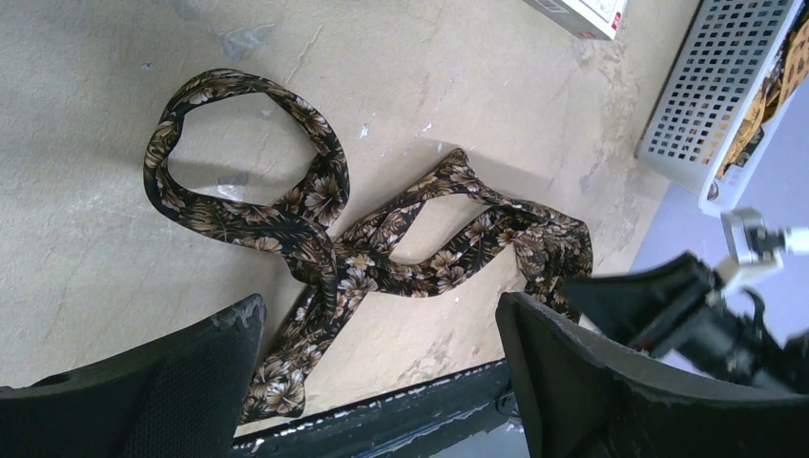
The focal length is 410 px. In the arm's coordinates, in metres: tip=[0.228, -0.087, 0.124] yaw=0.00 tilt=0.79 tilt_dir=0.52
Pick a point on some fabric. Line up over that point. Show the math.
Fabric: pixel (343, 266)
Where the gripper would land: (289, 228)
Offset right in the image ~ 0.038 m
Offset up in the image ~ -0.044 m
Image right, in the arm's axes = (cos(yaw), sin(yaw)) = (cos(0.00), sin(0.00)) = (1.000, 0.000)
Image up, in the arm's axes = (-sin(yaw), cos(yaw)) = (0.000, 1.000)
Move = offset right * image right + offset up * image up = 0.038 * (1.000, 0.000) + (-0.044) * (0.000, 1.000) = (0.038, -0.044) m
Target = tip + move = (0.228, -0.087) + (0.038, -0.044) = (0.266, -0.131) m
Length of the move = sqrt(0.038**2 + (-0.044)**2) = 0.058 m
Already lined up (within 0.02 m)? 0.058 >= 0.02, so no
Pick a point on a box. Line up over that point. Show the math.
Box: pixel (588, 18)
Where the gripper would land: (289, 228)
Offset right in the image ~ 0.256 m
Offset up in the image ~ 0.095 m
Image right, in the arm's axes = (cos(yaw), sin(yaw)) = (cos(0.00), sin(0.00)) = (1.000, 0.000)
Image up, in the arm's axes = (-sin(yaw), cos(yaw)) = (0.000, 1.000)
Move = offset right * image right + offset up * image up = 0.256 * (1.000, 0.000) + 0.095 * (0.000, 1.000) = (0.256, 0.095) m
Target = tip + move = (0.228, -0.087) + (0.256, 0.095) = (0.484, 0.008) m
Length of the move = sqrt(0.256**2 + 0.095**2) = 0.273 m
Already lined up (within 0.02 m)? 0.273 >= 0.02, so no
